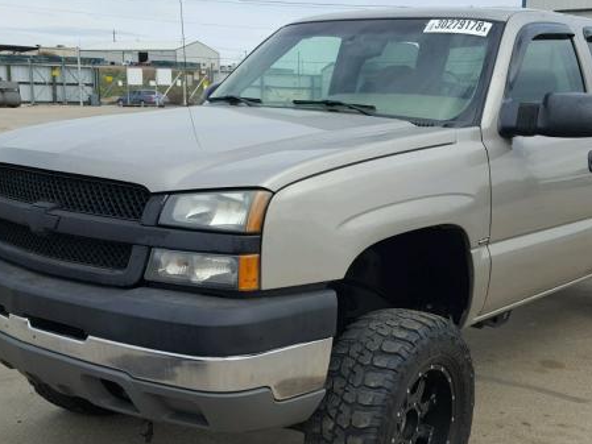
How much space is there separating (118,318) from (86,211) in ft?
1.39

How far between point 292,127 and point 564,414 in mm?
1998

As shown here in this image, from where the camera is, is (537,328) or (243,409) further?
(537,328)

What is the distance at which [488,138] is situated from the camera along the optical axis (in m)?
3.07

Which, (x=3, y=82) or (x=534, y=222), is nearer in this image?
(x=534, y=222)

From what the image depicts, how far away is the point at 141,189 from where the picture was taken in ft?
7.91

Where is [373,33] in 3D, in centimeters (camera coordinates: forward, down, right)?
(371, -89, 37)

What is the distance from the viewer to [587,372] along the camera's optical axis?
4.32 meters

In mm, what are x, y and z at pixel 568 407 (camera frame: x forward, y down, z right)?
(3814, 922, 1352)

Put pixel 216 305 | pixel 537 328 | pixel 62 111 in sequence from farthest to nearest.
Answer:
pixel 62 111 → pixel 537 328 → pixel 216 305

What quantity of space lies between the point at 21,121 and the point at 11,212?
1030 inches

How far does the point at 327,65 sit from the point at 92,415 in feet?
6.55

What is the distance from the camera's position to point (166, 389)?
2.26 metres

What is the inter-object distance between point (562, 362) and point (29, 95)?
43.9 m

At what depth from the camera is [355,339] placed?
8.44ft

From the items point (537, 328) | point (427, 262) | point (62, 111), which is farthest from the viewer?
point (62, 111)

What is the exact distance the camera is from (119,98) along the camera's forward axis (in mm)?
45884

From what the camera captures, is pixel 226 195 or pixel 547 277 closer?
pixel 226 195

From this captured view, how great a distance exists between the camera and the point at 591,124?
297 centimetres

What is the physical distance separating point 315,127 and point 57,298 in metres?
1.13

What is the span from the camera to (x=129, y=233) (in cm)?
237

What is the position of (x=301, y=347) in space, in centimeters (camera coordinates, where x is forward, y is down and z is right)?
(231, 37, 2)

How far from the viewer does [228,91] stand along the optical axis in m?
3.99
